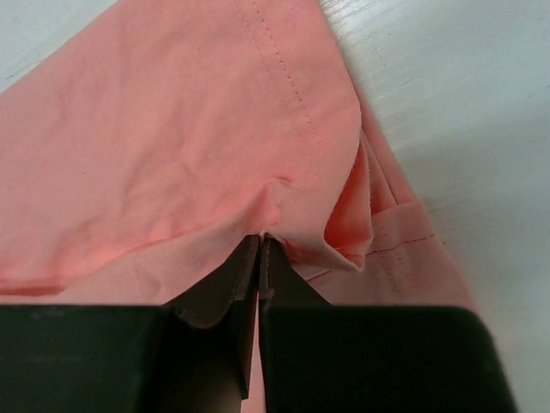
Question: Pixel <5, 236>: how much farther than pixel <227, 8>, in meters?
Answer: 0.054 metres

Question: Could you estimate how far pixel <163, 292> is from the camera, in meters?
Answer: 0.174 metres

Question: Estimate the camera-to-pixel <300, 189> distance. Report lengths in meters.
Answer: 0.143 metres

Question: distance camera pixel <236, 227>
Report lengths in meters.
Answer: 0.155 metres

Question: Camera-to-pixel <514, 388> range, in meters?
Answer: 0.154 metres

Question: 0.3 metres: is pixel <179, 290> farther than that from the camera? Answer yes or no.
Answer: No

